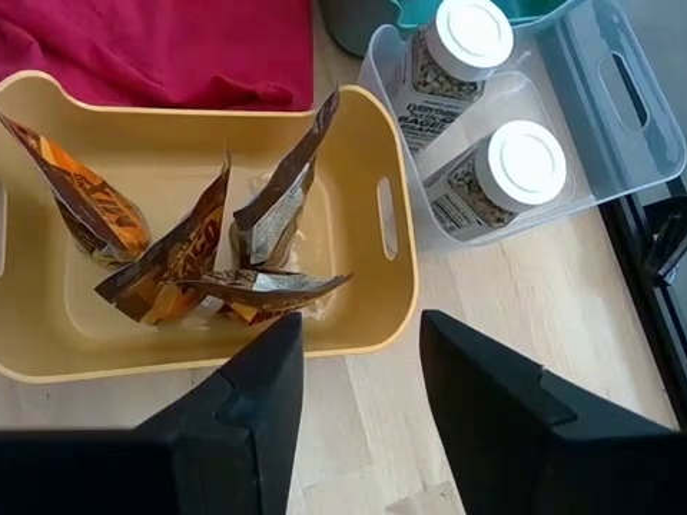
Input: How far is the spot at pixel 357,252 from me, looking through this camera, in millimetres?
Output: roughly 299 millimetres
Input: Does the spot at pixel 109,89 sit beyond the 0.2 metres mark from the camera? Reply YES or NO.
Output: YES
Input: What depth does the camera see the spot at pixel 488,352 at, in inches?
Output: roughly 3.3 inches
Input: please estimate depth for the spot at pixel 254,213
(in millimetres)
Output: roughly 189 millimetres
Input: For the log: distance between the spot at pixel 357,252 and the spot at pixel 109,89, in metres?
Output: roughly 0.184 metres
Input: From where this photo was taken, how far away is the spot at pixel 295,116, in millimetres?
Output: roughly 273 millimetres
